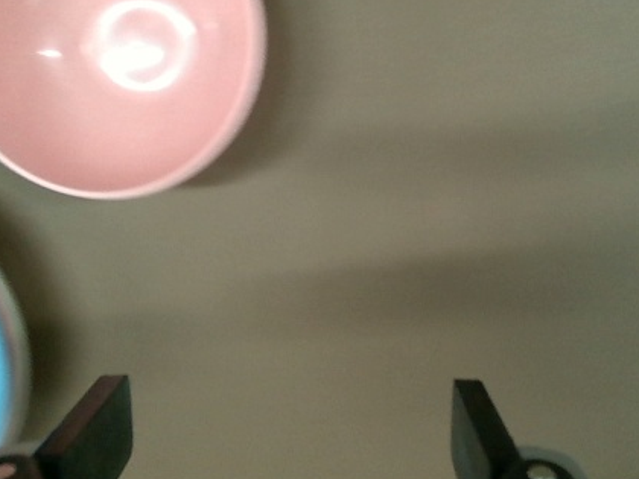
The in-plane displacement between the gripper axis and the pink bowl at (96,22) amounts to 4.0 inches left and 4.8 inches up.
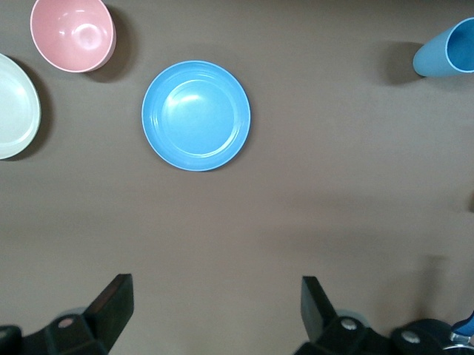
The in-plane displacement between the gripper axis and the blue plate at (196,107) amounts to 2.5 inches left and 5.8 inches up.
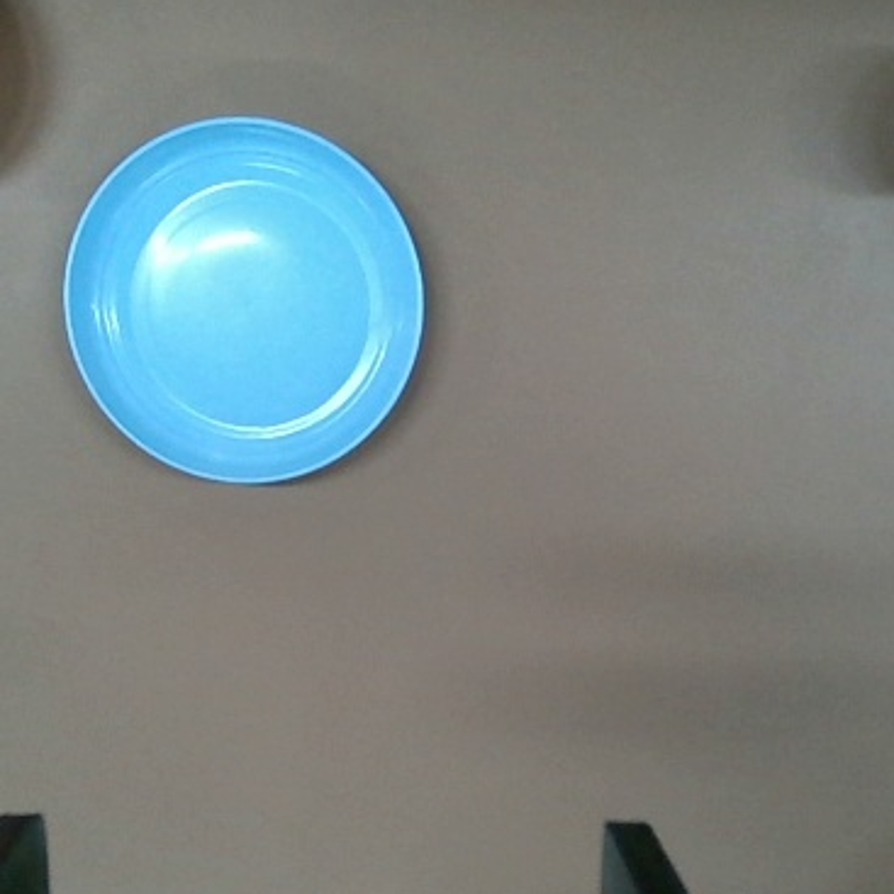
The in-plane displacement between the gripper axis and the blue plate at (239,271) amounts to 2.9 inches left and 5.7 inches up.
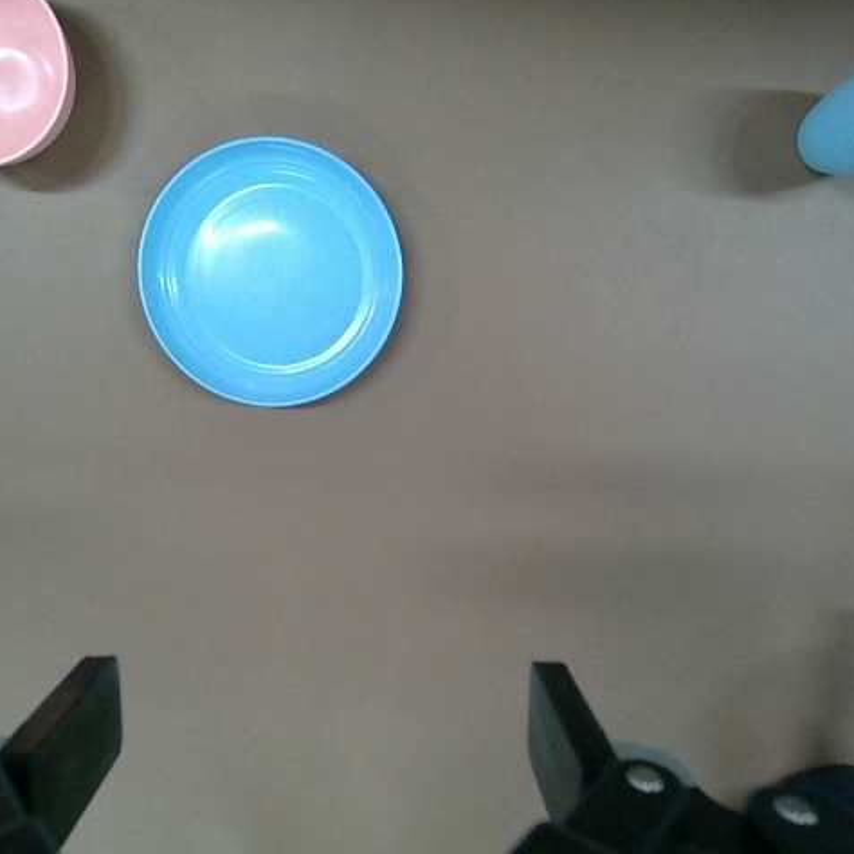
The in-plane displacement between the gripper axis and the blue plate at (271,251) amounts to 2.6 inches left and 5.8 inches up.
